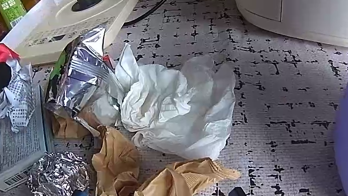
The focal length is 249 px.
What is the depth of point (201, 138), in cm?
17.2
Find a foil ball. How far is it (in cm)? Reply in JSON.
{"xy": [60, 178], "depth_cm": 15.5}
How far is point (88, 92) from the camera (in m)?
0.15
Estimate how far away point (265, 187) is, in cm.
15.5
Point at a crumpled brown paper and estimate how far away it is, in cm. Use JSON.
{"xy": [148, 188], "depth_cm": 13.7}
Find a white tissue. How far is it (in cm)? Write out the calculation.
Position in the image: (177, 107)
Edge pixels: (123, 98), (233, 112)
Span in the image = sqrt((233 - 123)^2 + (112 - 98)^2) = 111 px
Actual span ≈ 8.4 cm
Distance = focal length * actual span / span in the image = 249 * 8.4 / 111 = 18.8 cm
